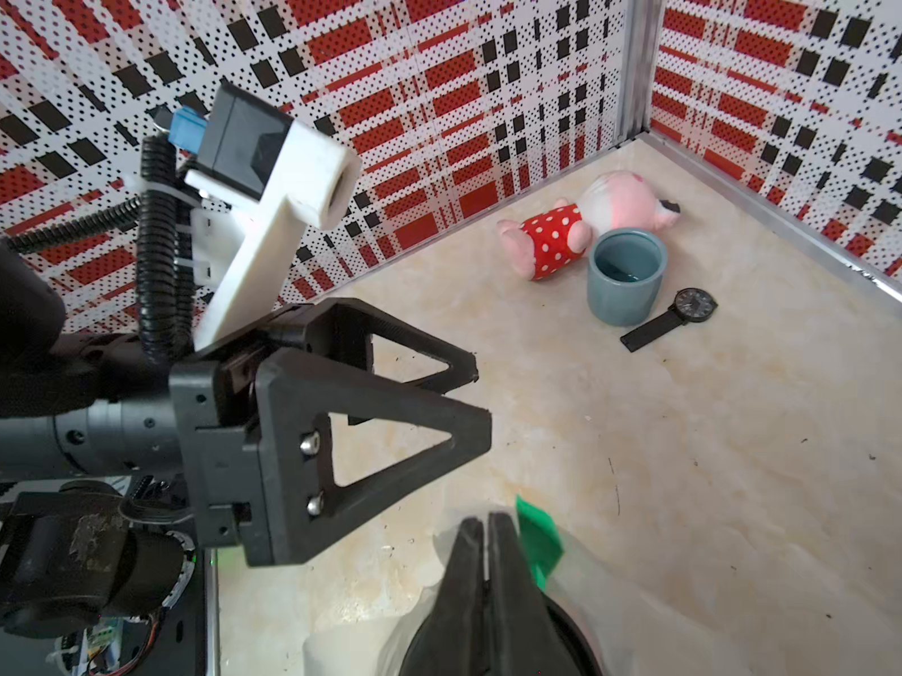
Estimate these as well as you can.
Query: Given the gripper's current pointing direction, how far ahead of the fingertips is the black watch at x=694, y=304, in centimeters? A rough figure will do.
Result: 33 cm
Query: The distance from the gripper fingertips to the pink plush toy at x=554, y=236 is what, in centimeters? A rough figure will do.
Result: 38 cm
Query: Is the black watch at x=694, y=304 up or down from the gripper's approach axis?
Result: down
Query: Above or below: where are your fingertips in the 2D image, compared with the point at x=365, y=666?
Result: above
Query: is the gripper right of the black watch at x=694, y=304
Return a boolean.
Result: false
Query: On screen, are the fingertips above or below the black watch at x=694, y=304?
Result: below
